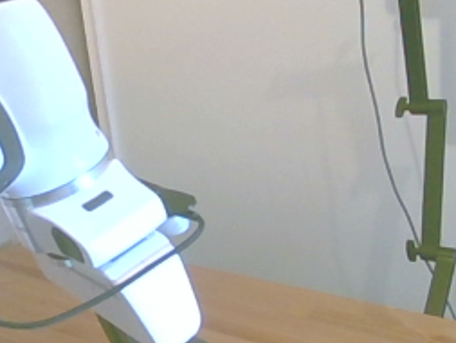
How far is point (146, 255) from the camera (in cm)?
45.9
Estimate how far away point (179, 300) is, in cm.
46.5
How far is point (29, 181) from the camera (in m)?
0.472
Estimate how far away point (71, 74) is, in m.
0.471
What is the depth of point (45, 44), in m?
0.456
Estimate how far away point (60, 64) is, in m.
0.463
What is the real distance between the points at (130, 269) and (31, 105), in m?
0.122
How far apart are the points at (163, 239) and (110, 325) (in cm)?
13.3
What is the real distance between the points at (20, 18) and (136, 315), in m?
0.209
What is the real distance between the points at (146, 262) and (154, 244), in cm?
1.4
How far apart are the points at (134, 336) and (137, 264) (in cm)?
11.5
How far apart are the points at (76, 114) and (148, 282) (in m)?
0.120
